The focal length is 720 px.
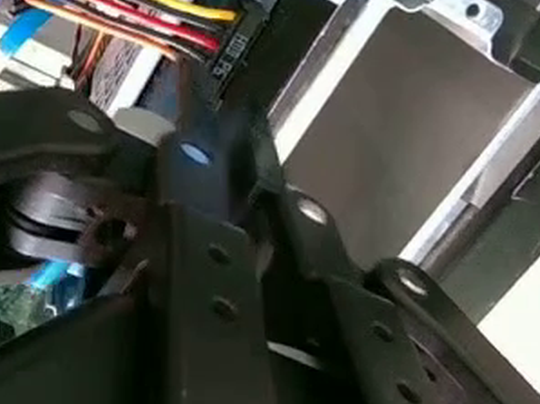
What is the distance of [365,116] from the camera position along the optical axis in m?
0.27

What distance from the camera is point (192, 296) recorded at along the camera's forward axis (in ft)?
0.28

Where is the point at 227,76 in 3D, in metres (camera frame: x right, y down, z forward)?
(-0.010, -0.029, 0.168)

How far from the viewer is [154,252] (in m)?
0.10

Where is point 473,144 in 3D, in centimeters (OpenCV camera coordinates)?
(5.0, -1.5, 19.0)

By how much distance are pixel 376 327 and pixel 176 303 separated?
0.03m

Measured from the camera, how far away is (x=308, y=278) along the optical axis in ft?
0.36

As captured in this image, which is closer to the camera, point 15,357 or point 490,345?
point 15,357

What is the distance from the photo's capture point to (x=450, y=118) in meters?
0.22

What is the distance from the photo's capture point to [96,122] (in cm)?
11.5

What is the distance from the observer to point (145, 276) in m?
0.10

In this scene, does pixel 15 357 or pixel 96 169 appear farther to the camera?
pixel 96 169

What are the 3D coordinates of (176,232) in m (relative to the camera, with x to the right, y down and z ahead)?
(-0.013, 0.004, 0.095)

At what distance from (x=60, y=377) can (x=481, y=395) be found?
0.06 m

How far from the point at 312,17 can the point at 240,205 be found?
0.186 feet

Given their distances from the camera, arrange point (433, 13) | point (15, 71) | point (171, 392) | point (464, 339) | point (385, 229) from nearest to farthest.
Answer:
1. point (171, 392)
2. point (464, 339)
3. point (433, 13)
4. point (385, 229)
5. point (15, 71)

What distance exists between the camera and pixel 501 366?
0.375ft

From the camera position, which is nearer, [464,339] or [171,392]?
[171,392]

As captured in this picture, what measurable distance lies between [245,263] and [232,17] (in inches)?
2.92

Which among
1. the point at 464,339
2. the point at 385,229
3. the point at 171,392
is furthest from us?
the point at 385,229

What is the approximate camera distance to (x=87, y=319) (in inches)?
3.30

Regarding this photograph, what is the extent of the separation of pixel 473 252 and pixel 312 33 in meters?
0.06
